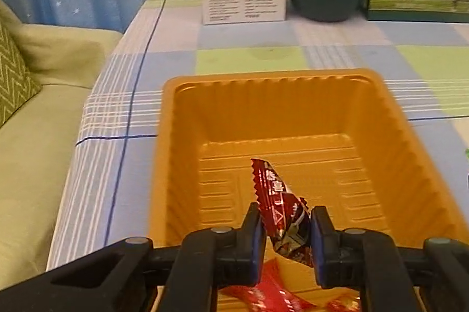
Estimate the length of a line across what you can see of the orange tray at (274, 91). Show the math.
Actual span ~ 21.6 cm
Edge pixels: (155, 157), (429, 158)
Apparent span = sqrt((429 - 155)**2 + (158 - 157)**2) = 274 px
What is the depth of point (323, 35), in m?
0.590
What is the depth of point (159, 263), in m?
0.092
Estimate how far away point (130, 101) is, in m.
0.435
